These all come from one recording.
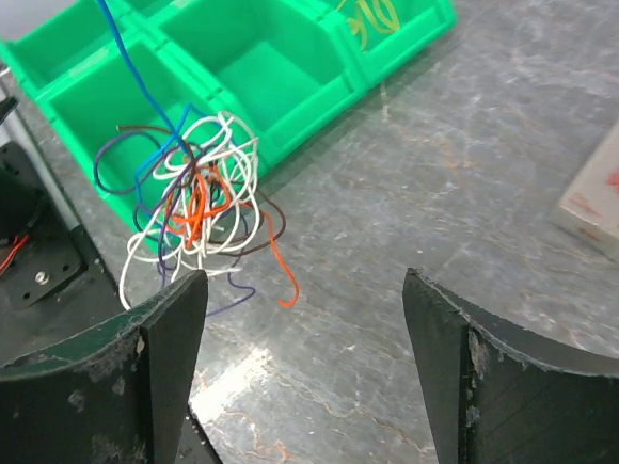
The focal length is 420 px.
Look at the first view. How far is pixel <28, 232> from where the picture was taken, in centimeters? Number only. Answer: 39.1
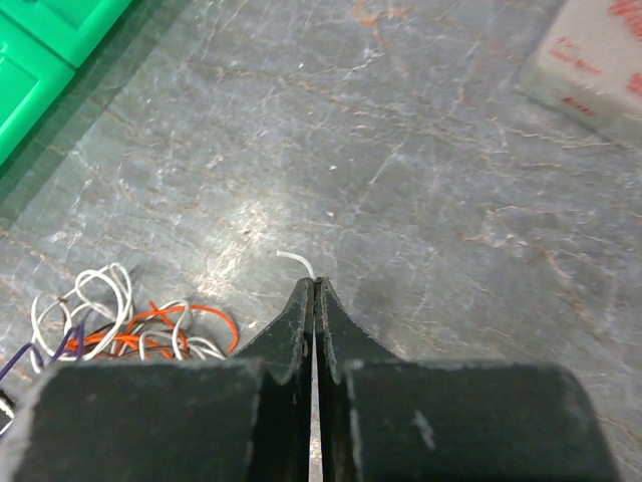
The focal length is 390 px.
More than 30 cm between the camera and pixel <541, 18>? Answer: no
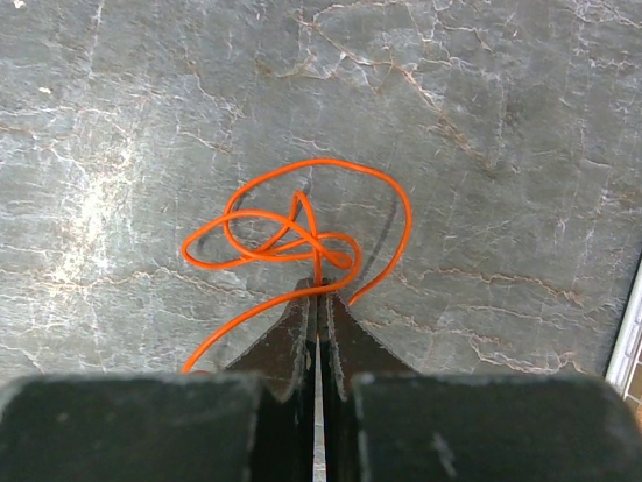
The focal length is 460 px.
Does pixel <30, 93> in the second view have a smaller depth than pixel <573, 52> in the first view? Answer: yes
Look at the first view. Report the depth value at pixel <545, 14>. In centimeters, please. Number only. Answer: 43.0
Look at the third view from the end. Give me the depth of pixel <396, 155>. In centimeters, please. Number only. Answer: 38.4
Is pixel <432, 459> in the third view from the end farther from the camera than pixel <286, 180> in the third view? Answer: yes
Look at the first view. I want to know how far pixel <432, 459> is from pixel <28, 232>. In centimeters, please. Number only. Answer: 39.7
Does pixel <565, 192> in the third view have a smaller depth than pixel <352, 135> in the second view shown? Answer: yes
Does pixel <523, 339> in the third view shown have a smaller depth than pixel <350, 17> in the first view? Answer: yes
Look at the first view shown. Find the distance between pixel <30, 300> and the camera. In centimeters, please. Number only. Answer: 36.5
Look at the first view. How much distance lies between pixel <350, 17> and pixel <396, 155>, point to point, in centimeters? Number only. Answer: 19.2
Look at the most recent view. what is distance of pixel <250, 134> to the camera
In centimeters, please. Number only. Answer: 14.9
